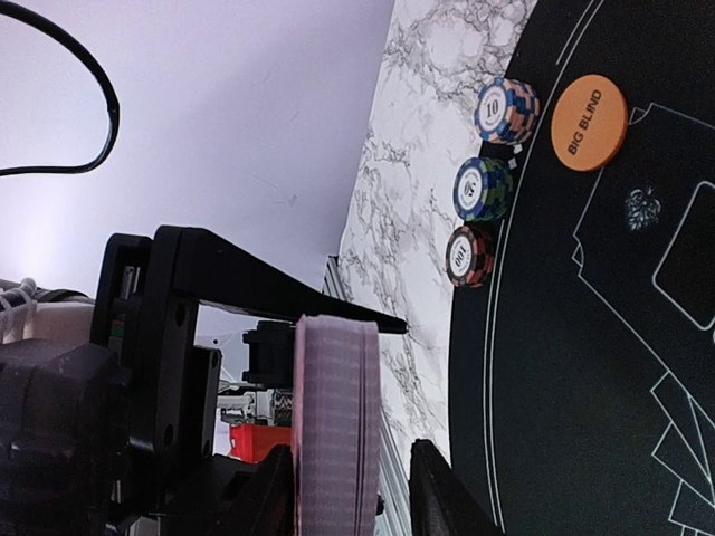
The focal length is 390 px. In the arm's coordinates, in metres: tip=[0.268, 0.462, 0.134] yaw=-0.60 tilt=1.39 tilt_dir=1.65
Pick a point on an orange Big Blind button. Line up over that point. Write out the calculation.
Orange Big Blind button: at (589, 125)
Going straight down, the gripper lands at: (621, 418)
Offset right in the picture: about 0.029 m, after correcting for the viewing angle (in raw pixels, the point is left of the landing spot)
Offset up in the picture: about 0.130 m
Picture right, in the arm's axes = (cos(yaw), sin(yaw)) = (cos(-0.60), sin(-0.60)) = (0.825, -0.565)
Picture up, in the arm's axes = (-sin(yaw), cos(yaw)) = (0.565, 0.825)
Move = offset right * picture right + offset up * picture up = 0.029 * (0.825, -0.565) + 0.130 * (0.565, 0.825) = (0.097, 0.091) m
Goal = tip + move = (0.268, 0.462) + (0.097, 0.091) = (0.365, 0.553) m
Distance to move = sqrt(0.097^2 + 0.091^2) = 0.133 m
Already lined up (within 0.02 m)? 0.133 >= 0.02, so no
